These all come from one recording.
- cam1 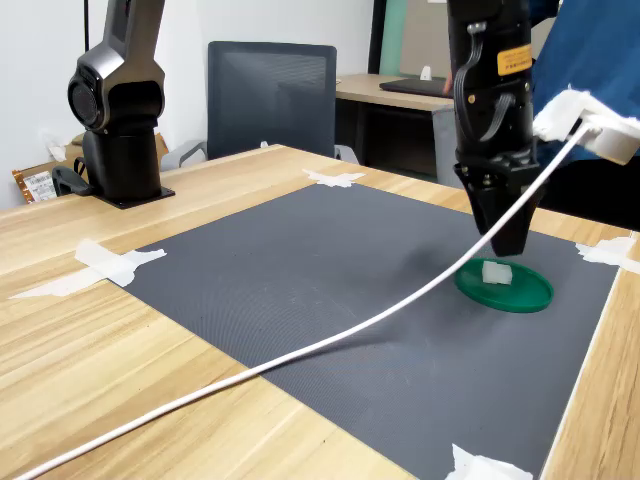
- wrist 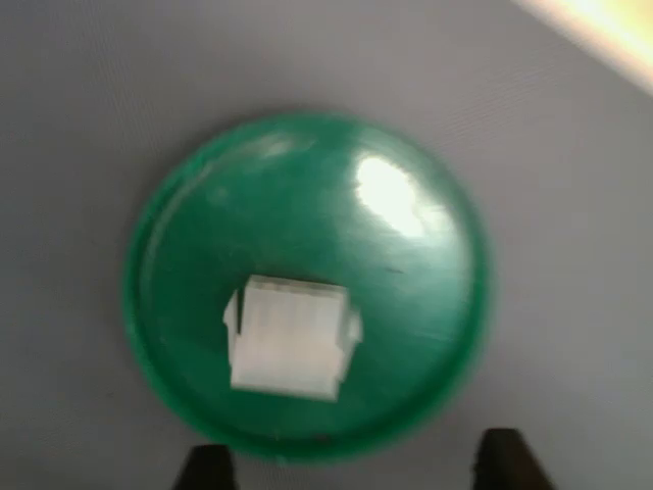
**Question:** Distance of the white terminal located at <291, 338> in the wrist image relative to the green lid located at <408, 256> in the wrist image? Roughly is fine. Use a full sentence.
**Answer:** The distance of the green lid located at <408, 256> in the wrist image from the white terminal located at <291, 338> in the wrist image is about 4 cm.

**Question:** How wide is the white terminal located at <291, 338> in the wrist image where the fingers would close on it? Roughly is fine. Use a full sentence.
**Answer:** To fit around the white terminal located at <291, 338> in the wrist image, the fingers should spread 3 cm.

